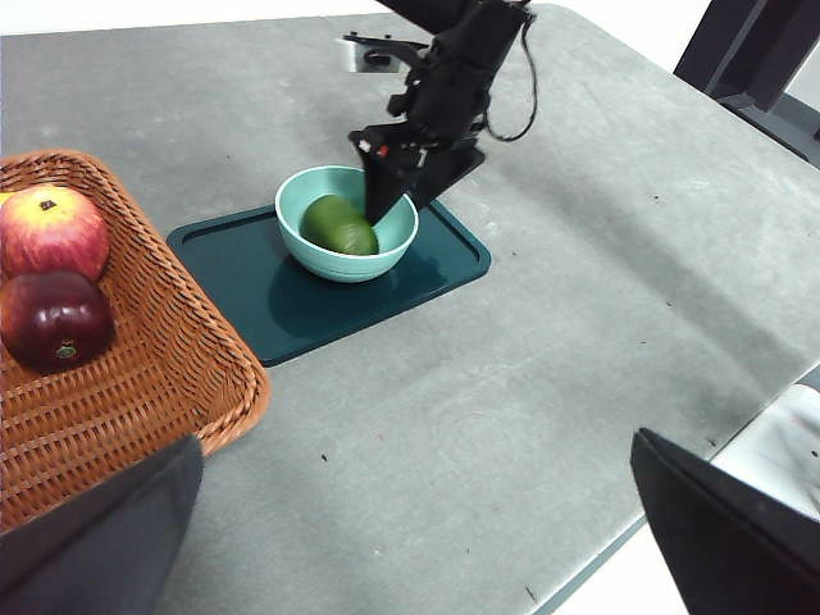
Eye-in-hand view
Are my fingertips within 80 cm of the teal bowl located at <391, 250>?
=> Yes
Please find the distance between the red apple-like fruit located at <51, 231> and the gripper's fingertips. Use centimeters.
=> About 36.5 cm
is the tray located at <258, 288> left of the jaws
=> Yes
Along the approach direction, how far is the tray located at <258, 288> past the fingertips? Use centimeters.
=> About 35.4 cm
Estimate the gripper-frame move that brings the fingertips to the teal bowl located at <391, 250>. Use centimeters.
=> Left: 2.4 cm, then down: 5.2 cm, then forward: 36.0 cm
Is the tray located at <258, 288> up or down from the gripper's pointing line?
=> Down
